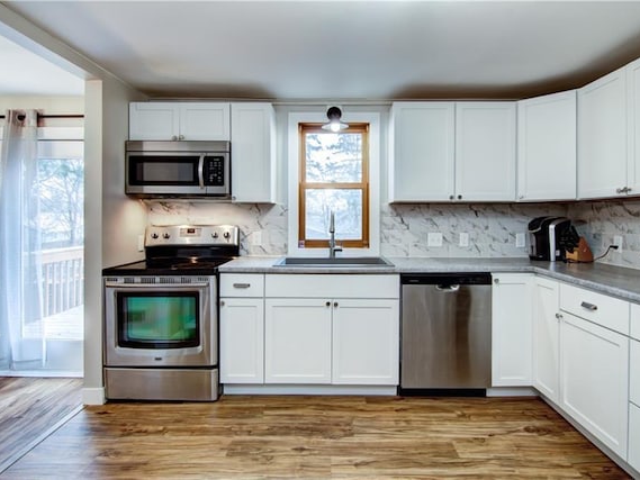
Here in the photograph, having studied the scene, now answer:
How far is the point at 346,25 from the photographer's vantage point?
196cm

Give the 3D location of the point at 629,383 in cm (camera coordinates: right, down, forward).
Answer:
(144, 67, 171)

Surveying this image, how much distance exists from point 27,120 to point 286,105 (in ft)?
6.85

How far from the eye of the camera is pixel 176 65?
8.18 ft

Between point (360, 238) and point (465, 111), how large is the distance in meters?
1.30

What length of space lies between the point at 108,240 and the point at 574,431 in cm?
322

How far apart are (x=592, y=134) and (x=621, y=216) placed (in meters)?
0.64

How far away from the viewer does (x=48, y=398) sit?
266 centimetres

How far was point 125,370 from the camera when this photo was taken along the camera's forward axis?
255cm

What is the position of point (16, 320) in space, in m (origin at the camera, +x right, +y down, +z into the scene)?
(-2.47, 0.66, 3.01)

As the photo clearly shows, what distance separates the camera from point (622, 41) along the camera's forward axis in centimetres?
212

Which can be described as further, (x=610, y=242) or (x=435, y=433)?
(x=610, y=242)

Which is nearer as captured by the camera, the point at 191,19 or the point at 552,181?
the point at 191,19

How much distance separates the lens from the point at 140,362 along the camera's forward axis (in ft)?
8.36

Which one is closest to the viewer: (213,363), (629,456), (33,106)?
(629,456)

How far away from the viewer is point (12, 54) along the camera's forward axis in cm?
241

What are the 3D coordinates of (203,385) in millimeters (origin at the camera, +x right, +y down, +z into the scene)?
(-804, 997, 2541)

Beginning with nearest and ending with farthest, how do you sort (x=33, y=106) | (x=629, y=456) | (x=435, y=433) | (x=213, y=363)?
(x=629, y=456) < (x=435, y=433) < (x=213, y=363) < (x=33, y=106)

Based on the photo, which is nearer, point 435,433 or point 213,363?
point 435,433

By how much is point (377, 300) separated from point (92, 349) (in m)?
1.99

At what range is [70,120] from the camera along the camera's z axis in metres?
3.08

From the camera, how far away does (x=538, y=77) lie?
2.66 meters

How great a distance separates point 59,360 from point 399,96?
11.8 feet
